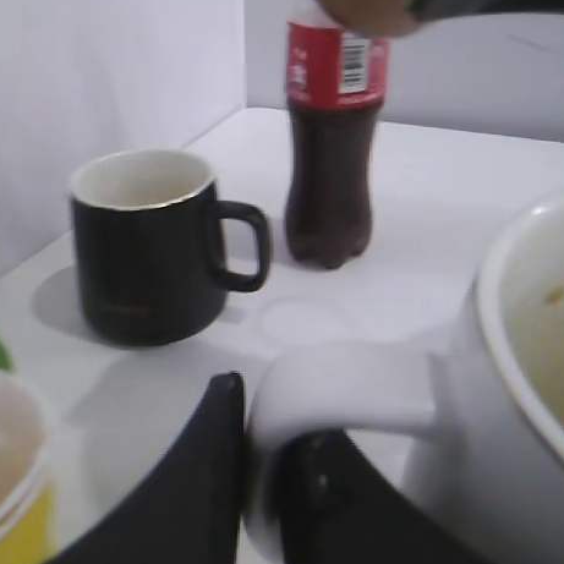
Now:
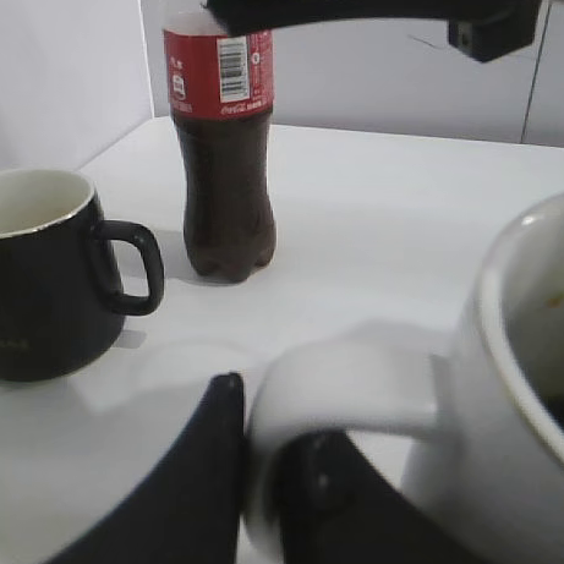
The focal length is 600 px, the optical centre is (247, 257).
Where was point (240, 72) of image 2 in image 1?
[360, 65]
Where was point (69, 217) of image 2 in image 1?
[192, 195]
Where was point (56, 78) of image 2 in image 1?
[164, 65]
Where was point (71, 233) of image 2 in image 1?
[191, 210]
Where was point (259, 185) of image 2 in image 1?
[363, 176]
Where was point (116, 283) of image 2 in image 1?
[225, 260]
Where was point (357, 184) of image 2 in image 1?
[452, 181]
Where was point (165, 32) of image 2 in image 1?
[290, 24]
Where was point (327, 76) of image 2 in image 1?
[422, 72]
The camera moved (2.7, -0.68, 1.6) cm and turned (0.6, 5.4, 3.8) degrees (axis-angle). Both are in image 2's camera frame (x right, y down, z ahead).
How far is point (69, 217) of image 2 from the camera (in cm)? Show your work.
Match in image 1: (192, 195)
Lens distortion: small
With the camera's turn undone = (192, 195) rotated by (-0.6, -5.4, -3.8) degrees = (131, 206)
Disparity in x = 131 - 69 = 62 px
Pixels from centre = 131 - 247 = -116 px
Depth = (focal length × move right - pixels from centre × move ahead) / disparity = (600 × 2.7 - (-116) × 1.6) / 62 = (1620 - (-185.6)) / 62 = 1805.6 / 62 = 29.1 cm
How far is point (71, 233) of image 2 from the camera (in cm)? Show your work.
Match in image 1: (191, 210)
Lens distortion: small
With the camera's turn undone = (191, 210) rotated by (-0.6, -5.4, -3.8) degrees = (131, 221)
Disparity in x = 131 - 71 = 60 px
Pixels from centre = 131 - 247 = -116 px
Depth = (focal length × move right - pixels from centre × move ahead) / disparity = (600 × 2.7 - (-116) × 1.6) / 60 = (1620 - (-185.6)) / 60 = 1805.6 / 60 = 30.1 cm
